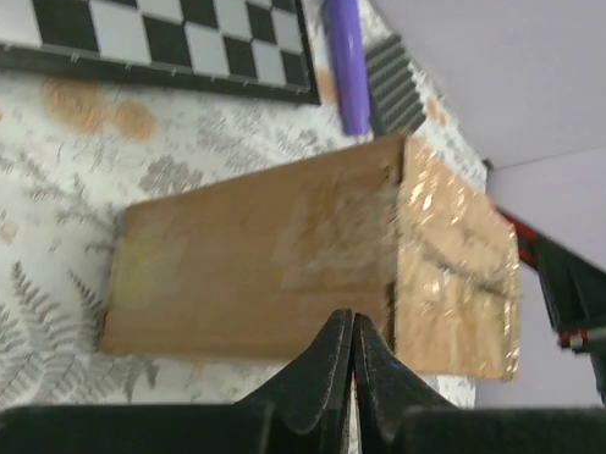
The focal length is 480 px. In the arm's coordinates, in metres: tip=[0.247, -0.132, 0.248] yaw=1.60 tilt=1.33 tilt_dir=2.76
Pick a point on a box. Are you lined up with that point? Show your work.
Box: at (232, 269)
Going straight down, the gripper lands at: (14, 344)
Offset right in the image ≈ 0.039 m
Offset up in the image ≈ 0.036 m
Image right, in the arm's axes = (cos(yaw), sin(yaw)) = (cos(1.60), sin(1.60)) = (-0.029, 1.000)
Image up, in the arm's axes = (-sin(yaw), cos(yaw)) = (-1.000, -0.029)
Move = offset right × image right + offset up × image up = 0.039 × (-0.029, 1.000) + 0.036 × (-1.000, -0.029) = (-0.037, 0.038) m
Target = tip + move = (0.247, -0.132) + (-0.037, 0.038) = (0.210, -0.094) m
Distance to move = √((-0.037)² + 0.038²) = 0.053 m
Lined up (within 0.02 m)? 0.053 ≥ 0.02, so no
